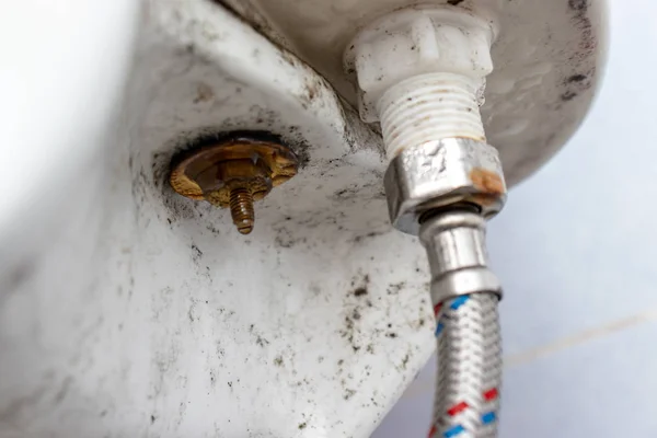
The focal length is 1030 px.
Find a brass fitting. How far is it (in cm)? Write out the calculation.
Pixel: (233, 174)
Edges: (170, 182), (298, 165)
Size in pixels = sqrt((298 - 170)**2 + (182 - 165)**2) = 129 px
Physical size ~ 2.9 cm
Distance from the camera = focal length * physical size / size in pixels = 1030 * 2.9 / 129 = 23.2 cm
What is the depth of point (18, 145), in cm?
17.1
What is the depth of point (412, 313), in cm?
29.6
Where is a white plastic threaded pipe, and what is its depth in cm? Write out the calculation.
Pixel: (429, 111)
Edges: (381, 122), (477, 100)
Size in pixels = sqrt((477 - 381)**2 + (122 - 100)**2) = 98 px
Physical size ~ 2.1 cm
Distance from the camera = focal length * physical size / size in pixels = 1030 * 2.1 / 98 = 22.1 cm
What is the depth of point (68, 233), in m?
0.179
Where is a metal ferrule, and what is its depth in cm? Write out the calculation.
Pixel: (458, 255)
Edges: (445, 211), (469, 294)
Size in pixels = sqrt((469 - 445)**2 + (294 - 211)**2) = 86 px
Physical size ~ 1.7 cm
Distance from the camera = focal length * physical size / size in pixels = 1030 * 1.7 / 86 = 20.4 cm
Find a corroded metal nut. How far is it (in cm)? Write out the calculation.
Pixel: (442, 180)
Edges: (385, 193), (500, 168)
Size in pixels = sqrt((500 - 385)**2 + (193 - 168)**2) = 118 px
Physical size ~ 2.4 cm
Distance from the camera = focal length * physical size / size in pixels = 1030 * 2.4 / 118 = 20.9 cm
